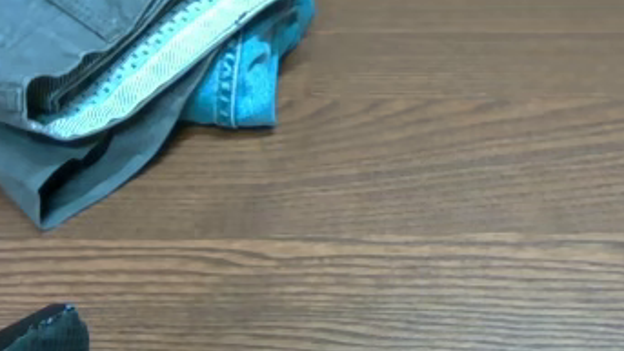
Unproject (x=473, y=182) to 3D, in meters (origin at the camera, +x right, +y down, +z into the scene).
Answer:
(0.095, 0.004, 0.339)

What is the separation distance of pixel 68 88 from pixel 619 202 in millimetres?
307

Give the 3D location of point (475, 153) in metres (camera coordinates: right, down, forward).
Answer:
(0.101, -0.013, 0.356)

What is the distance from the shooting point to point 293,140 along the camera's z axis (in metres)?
0.373

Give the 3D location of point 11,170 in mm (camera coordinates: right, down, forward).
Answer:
(-153, -4, 320)

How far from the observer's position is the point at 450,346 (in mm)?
265

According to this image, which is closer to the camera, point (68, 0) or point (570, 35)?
point (68, 0)

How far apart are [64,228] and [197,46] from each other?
4.81 inches

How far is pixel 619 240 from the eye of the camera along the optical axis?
30.1cm

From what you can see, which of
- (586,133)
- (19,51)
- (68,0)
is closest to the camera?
(19,51)

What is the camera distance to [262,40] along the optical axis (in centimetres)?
37.8

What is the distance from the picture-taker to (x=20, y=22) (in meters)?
0.327

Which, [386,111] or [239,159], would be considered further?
[386,111]

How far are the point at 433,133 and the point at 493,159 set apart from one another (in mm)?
42

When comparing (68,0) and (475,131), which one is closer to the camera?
(68,0)

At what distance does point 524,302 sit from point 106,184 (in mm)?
233

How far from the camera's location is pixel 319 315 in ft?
0.924

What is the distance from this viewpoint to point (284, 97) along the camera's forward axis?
0.408 m

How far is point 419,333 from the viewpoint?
0.271m

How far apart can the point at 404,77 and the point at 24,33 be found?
0.240 metres

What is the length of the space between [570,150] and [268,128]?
0.626 feet

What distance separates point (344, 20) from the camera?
482 mm

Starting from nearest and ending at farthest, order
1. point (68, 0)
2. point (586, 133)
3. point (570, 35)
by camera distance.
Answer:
point (68, 0)
point (586, 133)
point (570, 35)
